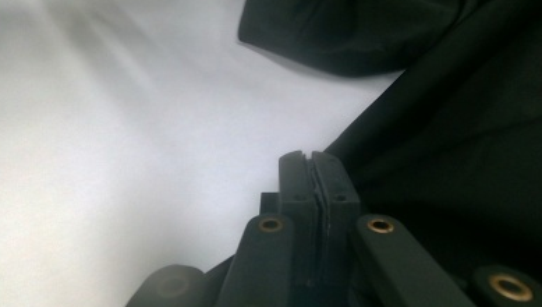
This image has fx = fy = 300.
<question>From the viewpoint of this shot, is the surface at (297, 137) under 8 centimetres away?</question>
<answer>No</answer>
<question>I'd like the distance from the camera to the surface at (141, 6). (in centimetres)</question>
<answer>It's 21.1 centimetres away.</answer>
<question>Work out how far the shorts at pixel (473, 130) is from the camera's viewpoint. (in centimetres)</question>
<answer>It's 11.8 centimetres away.</answer>
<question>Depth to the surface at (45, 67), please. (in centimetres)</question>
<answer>The depth is 19.0 centimetres.</answer>
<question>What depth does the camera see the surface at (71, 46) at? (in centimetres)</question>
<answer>Looks like 19.7 centimetres.</answer>
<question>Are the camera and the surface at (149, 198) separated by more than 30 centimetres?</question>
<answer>No</answer>
